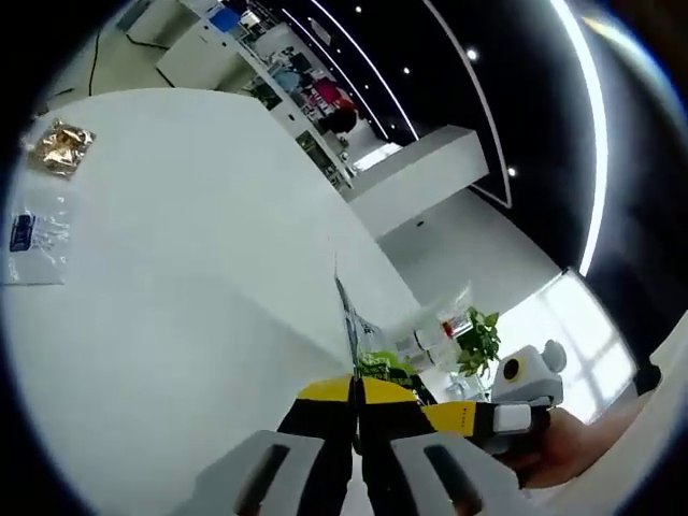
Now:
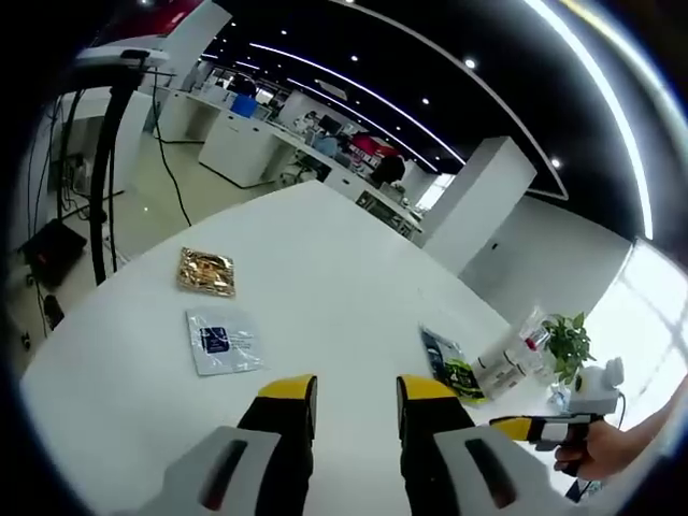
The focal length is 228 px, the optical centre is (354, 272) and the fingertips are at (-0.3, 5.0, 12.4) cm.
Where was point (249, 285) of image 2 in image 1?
[101, 168]
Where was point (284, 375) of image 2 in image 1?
[86, 301]
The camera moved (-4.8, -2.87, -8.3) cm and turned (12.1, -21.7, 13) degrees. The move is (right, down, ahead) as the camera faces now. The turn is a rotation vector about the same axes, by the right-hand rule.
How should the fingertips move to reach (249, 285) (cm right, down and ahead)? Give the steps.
Match in image 1: (101, 168)
Lens distortion: too large to triangulate
Depth ≈ 22.9 cm
Right of the camera ≈ -11.3 cm
Down from the camera ≈ 1.4 cm
Offset = (right, down, depth) - fingertips = (-11.3, 1.4, 22.9) - (-0.3, 5.0, 12.4) = (-11.0, -3.6, 10.5) cm
Is that point where the fingertips would close? no
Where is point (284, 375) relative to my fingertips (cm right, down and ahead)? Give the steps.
Match in image 1: (86, 301)
Lens distortion: too large to triangulate
Depth ≈ 17.1 cm
Right of the camera ≈ -5.9 cm
Down from the camera ≈ 8.6 cm
Offset = (right, down, depth) - fingertips = (-5.9, 8.6, 17.1) - (-0.3, 5.0, 12.4) = (-5.6, 3.6, 4.7) cm
Is that point where the fingertips would close? no
